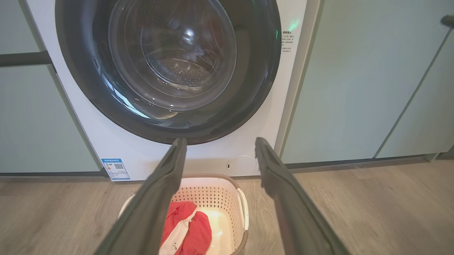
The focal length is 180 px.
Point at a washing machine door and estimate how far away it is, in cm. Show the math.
Pixel: (255, 71)
Edges: (71, 72), (276, 72)
Size in the image = 276 - 71 = 205 px
True size ~ 47.8 cm
Depth = focal length * true size / size in the image = 180 * 47.8 / 205 = 42.0 cm
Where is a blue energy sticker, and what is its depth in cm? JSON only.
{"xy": [115, 169], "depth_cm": 61.3}
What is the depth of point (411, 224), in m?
0.551
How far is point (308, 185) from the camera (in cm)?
68.9
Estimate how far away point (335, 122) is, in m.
0.575
